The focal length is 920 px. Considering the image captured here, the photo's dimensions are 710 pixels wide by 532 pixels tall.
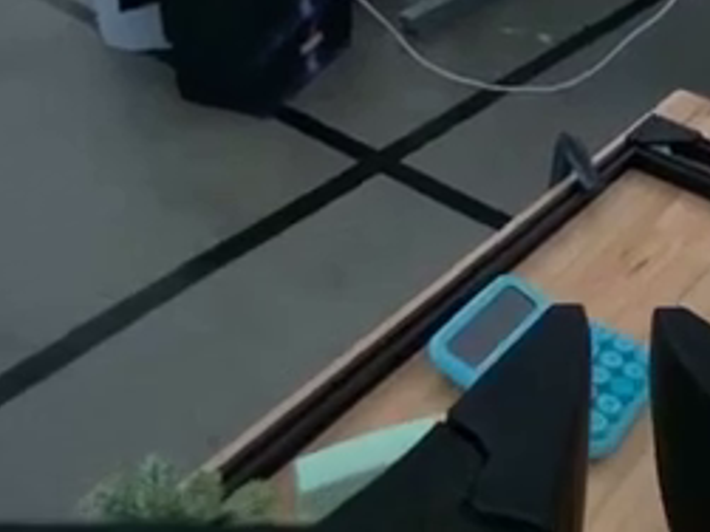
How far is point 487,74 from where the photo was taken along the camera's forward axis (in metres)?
2.83

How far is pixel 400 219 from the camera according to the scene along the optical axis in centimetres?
226.5

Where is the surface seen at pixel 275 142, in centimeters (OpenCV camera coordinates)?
(-19.9, -33.2, 253.8)

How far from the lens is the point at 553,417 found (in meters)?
0.08

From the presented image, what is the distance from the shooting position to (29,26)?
3.10 m

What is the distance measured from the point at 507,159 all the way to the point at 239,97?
75.4 centimetres

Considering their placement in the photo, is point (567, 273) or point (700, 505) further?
point (567, 273)

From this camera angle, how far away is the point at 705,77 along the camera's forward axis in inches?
109.87

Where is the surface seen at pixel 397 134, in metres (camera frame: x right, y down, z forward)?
(0.125, -0.367, 2.572)

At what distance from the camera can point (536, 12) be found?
3.17 m

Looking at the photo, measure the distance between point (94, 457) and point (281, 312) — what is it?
459mm

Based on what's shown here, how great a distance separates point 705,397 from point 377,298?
6.473 ft

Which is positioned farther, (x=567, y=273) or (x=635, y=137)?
(x=635, y=137)

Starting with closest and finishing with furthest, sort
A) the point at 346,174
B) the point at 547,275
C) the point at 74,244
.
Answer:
the point at 547,275, the point at 74,244, the point at 346,174

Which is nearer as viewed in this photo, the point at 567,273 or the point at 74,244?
the point at 567,273

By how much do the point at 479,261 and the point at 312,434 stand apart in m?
0.21

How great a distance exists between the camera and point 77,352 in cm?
197.4

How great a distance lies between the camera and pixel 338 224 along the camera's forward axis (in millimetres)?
2254

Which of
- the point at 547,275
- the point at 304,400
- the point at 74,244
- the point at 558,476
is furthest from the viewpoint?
the point at 74,244

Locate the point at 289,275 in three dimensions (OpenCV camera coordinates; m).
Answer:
(-0.133, 0.020, 2.123)

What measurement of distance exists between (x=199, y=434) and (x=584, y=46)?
188.3cm

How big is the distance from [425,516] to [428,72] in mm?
2846

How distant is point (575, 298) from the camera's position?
75.2 centimetres
